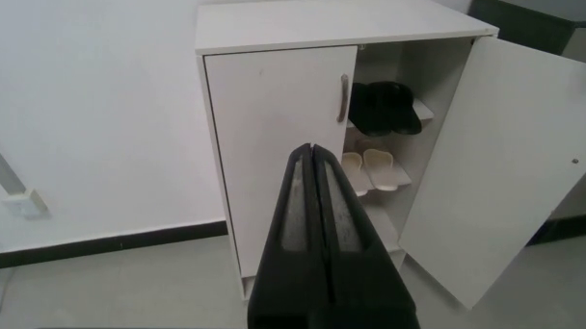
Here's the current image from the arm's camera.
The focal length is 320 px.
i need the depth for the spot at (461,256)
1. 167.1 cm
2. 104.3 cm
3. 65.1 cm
3
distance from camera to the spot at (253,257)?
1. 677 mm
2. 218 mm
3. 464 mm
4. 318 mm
1
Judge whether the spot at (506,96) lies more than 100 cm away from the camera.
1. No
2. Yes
1
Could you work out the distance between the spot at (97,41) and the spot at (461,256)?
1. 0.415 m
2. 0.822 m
2
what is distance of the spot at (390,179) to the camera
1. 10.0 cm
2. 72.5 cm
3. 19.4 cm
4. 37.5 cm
2
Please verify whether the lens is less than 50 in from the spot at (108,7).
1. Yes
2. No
1
